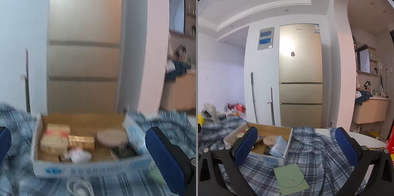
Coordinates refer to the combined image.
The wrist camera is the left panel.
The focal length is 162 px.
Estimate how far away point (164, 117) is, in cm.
50.8
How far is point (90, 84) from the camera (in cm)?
115.7
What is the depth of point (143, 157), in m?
0.259
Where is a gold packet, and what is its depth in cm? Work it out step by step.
Position in the image: (82, 140)
Edges: (68, 142), (94, 144)
Span in pixels = √((94 − 68)² + (144 − 142)²) = 26 px
Actual span ≈ 5.1 cm
Depth = focal length × actual span ÷ span in pixels = 162 × 5.1 ÷ 26 = 31.8 cm
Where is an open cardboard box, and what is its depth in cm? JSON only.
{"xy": [86, 169], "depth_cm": 24.5}
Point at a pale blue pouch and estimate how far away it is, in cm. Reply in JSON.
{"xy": [134, 134], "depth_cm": 31.4}
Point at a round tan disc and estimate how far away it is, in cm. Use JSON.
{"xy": [111, 136], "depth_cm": 34.5}
